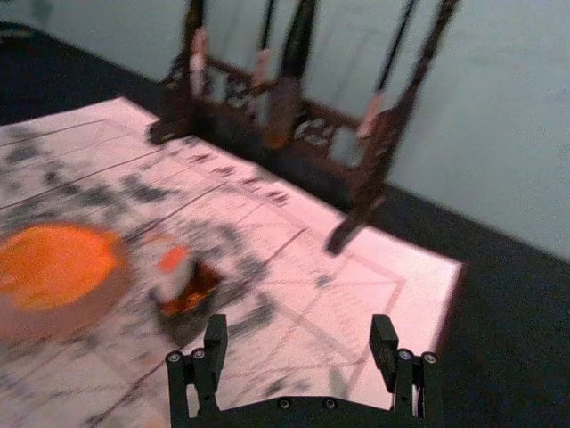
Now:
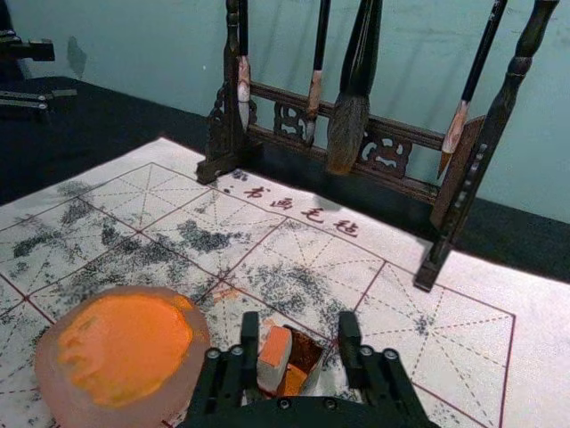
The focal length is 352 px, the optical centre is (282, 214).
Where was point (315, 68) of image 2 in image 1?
[262, 47]
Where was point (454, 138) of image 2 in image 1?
[368, 124]
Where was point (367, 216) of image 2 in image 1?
[299, 189]
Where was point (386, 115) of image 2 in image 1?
[331, 103]
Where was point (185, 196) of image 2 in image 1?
[133, 153]
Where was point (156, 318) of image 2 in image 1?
[83, 248]
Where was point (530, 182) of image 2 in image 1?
[444, 178]
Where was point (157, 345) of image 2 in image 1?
[80, 269]
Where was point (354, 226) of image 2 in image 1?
[284, 196]
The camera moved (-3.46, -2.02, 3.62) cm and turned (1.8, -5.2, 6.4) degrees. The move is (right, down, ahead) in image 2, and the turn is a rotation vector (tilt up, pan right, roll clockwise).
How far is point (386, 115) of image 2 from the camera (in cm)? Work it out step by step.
Match in image 1: (331, 103)
Lens distortion: small
Corrected for the turn = (331, 103) rotated by (-1.8, 5.2, -6.4) degrees = (351, 107)
Disparity in x = 351 − 386 = -35 px
Pixels from centre = 351 − 282 = 69 px
Depth = (focal length × move right − pixels from centre × move ahead) / disparity = (352 × (-3.46) − 69 × 3.62) / (-35) = (-1217.92 − 249.78) / (-35) = -1467.7 / (-35) = 41.9 cm
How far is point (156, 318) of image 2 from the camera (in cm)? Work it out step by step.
Match in image 1: (83, 248)
Lens distortion: small
Corrected for the turn = (83, 248) rotated by (-1.8, 5.2, -6.4) degrees = (128, 277)
Disparity in y = 277 − 318 = -41 px
Pixels from centre = 277 − 214 = 63 px
Depth = (focal length × move down − pixels from centre × move ahead) / disparity = (352 × (-2.02) − 63 × 3.62) / (-41) = (-711.04 − 228.06) / (-41) = -939.1 / (-41) = 22.9 cm
